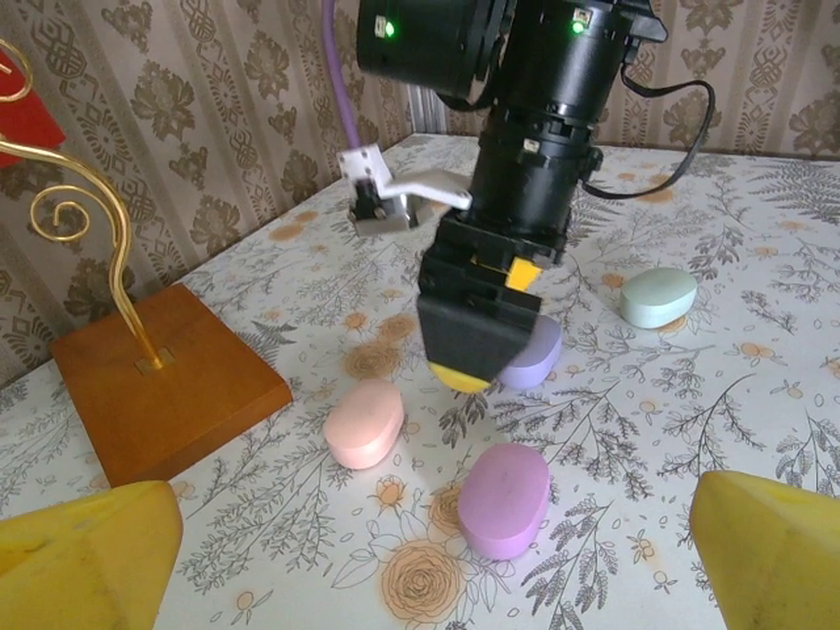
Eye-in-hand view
From this photo, how wide is the lilac charging case at (503,502)? Round it. -> Just about 4 cm.
Work out how far the lilac charging case at (503,502) is from the camera's viewpoint. Round it. -> It's 25 cm away.
